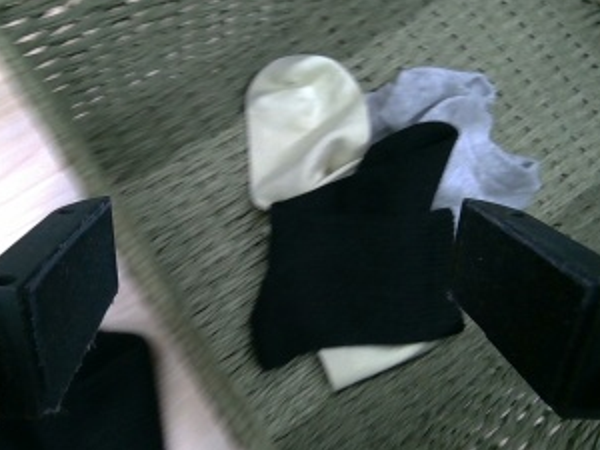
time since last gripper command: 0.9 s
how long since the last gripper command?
0.9 s
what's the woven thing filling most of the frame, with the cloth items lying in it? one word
basket
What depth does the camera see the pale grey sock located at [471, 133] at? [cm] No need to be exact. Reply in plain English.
In camera coordinates, the pale grey sock located at [471, 133] has a depth of 27 cm.
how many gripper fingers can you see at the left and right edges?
There are two gripper fingers in view.
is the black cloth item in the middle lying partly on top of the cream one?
yes, it overlaps it
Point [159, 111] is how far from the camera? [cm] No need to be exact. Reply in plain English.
From where the picture was taken, point [159, 111] is about 27 cm away.
